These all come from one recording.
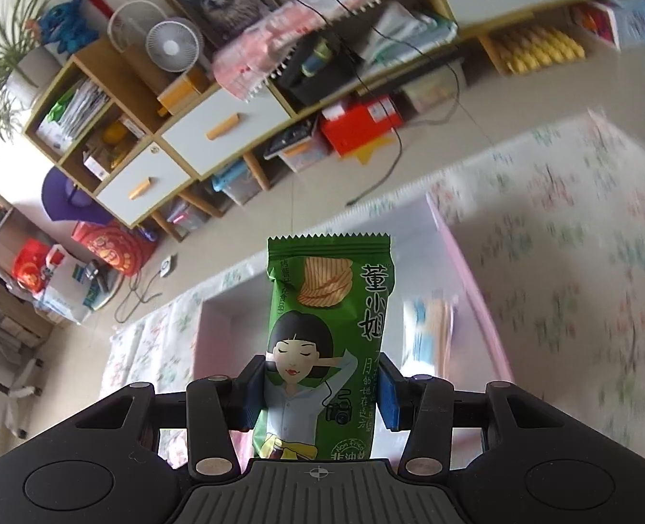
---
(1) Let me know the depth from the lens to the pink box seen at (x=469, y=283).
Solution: 23 cm
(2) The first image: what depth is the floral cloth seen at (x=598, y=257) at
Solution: 21 cm
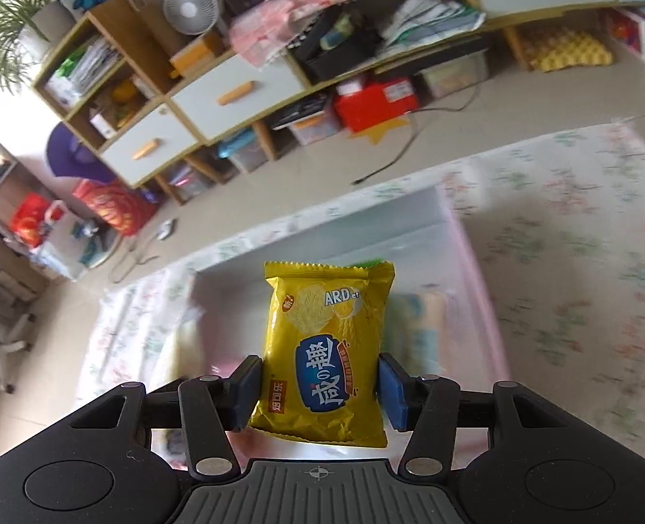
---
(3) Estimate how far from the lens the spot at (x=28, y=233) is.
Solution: 127 cm
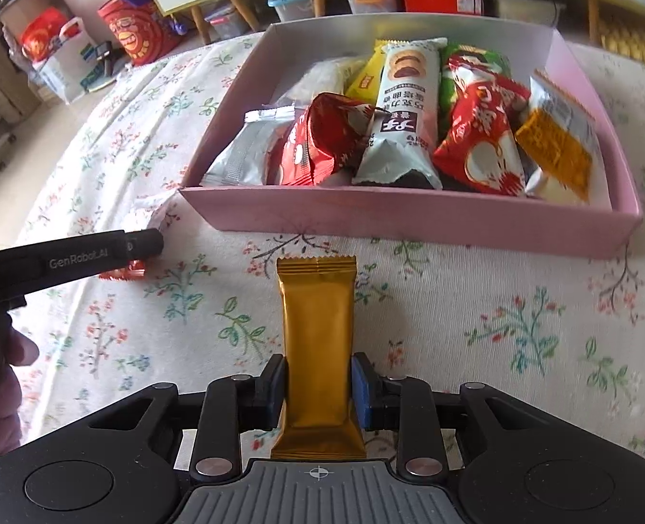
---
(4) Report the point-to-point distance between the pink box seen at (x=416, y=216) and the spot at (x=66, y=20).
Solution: 180 cm
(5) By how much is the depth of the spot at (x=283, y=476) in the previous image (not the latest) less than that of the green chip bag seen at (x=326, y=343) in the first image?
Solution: 6 cm
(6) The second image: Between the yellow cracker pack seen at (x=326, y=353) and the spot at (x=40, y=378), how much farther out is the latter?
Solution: 114 cm
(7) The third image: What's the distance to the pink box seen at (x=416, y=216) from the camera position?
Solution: 17 cm
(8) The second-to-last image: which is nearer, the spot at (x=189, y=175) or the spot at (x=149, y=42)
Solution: the spot at (x=149, y=42)
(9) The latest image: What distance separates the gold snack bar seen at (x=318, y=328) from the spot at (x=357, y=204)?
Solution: 7 cm
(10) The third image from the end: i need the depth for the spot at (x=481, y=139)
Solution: 79 cm
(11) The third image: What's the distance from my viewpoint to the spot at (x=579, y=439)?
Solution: 5 cm
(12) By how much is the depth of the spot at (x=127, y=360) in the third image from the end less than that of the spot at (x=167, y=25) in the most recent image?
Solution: 60 cm
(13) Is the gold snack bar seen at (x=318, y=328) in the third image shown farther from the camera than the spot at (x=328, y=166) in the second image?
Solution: no
